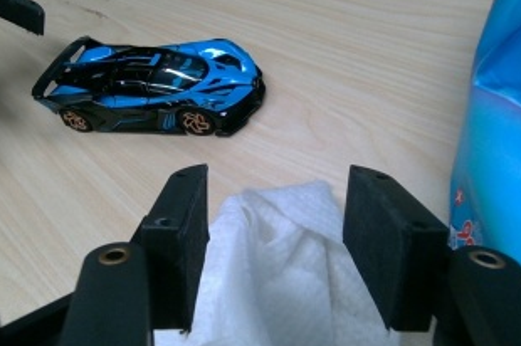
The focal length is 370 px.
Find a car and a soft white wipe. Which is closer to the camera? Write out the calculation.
Car: pixel (180, 88), depth ≈ 21.9 cm
Soft white wipe: pixel (288, 313), depth ≈ 13.8 cm
Comparison: 13.8 < 21.9
Answer: soft white wipe
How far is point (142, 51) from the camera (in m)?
0.249
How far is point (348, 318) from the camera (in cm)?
13.6
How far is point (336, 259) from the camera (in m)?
0.153
